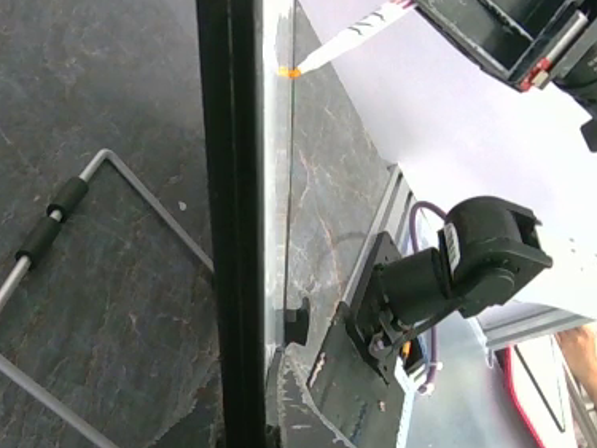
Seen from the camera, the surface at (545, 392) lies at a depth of 1040 millimeters.
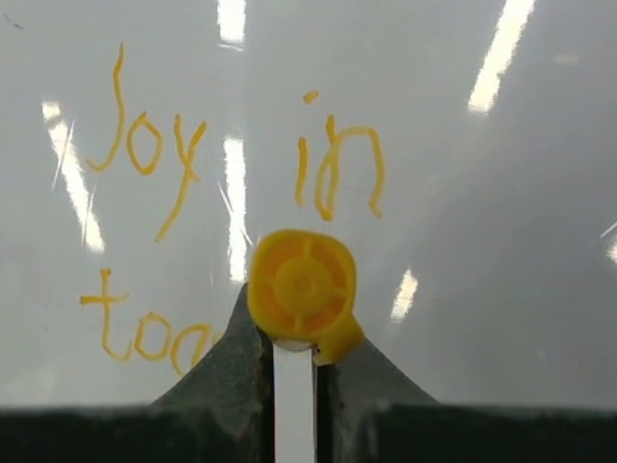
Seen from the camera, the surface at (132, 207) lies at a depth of 239 millimeters.
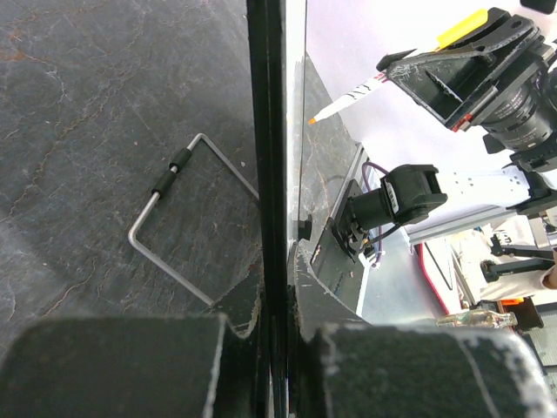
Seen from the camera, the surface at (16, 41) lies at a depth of 215 millimeters.
